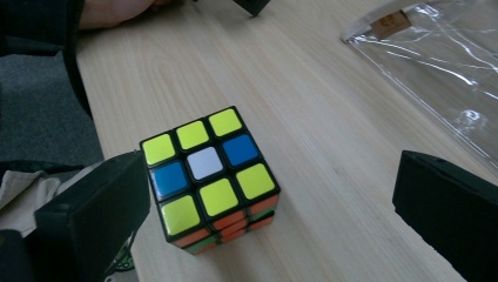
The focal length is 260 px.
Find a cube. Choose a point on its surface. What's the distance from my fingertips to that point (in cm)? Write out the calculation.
Where the fingertips would meet: at (268, 155), depth ≈ 11.2 cm
Cube: at (215, 187), depth ≈ 12.1 cm
Ahead = object depth - fingertip depth = 12.1 - 11.2 = 0.9 cm
Right of the fingertips ≈ -2.4 cm
Down from the fingertips ≈ 1.6 cm
Distance = √(ahead² + right² + down²) = √(0.9² + (-2.4)² + 1.6²) = 3.0 cm
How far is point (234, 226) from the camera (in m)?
0.135
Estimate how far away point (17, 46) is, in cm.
23.5
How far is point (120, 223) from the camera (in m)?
0.069
